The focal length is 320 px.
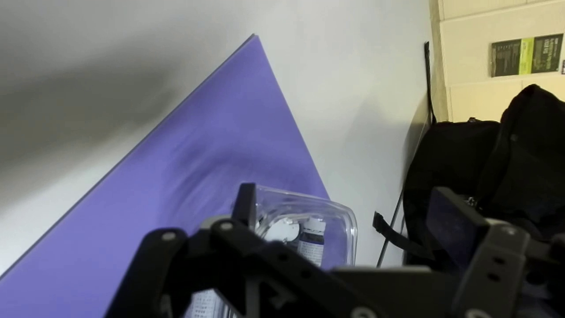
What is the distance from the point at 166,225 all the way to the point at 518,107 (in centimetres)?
77.6

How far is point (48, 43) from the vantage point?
6.40 inches

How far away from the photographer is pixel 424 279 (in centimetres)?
9.3

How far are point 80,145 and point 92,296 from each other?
0.283 ft

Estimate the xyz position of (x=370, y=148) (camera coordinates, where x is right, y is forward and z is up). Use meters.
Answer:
(0.139, 0.524, 0.020)

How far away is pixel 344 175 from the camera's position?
1.472 feet

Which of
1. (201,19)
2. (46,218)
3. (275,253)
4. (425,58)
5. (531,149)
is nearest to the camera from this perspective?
(275,253)

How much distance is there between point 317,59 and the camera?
0.377 m

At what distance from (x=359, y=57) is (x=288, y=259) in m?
0.437

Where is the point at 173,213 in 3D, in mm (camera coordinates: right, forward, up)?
(-77, 226, -36)

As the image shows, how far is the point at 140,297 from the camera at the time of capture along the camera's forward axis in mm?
82

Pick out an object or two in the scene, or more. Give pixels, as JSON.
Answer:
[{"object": "container", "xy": [351, 230]}, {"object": "bottle", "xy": [313, 240]}]

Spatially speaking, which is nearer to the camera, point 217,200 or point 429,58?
point 217,200

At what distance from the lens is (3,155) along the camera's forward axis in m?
0.150

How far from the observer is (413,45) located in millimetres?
725

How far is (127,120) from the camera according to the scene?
0.197 metres

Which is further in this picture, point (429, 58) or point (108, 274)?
point (429, 58)

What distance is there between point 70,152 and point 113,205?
39 mm
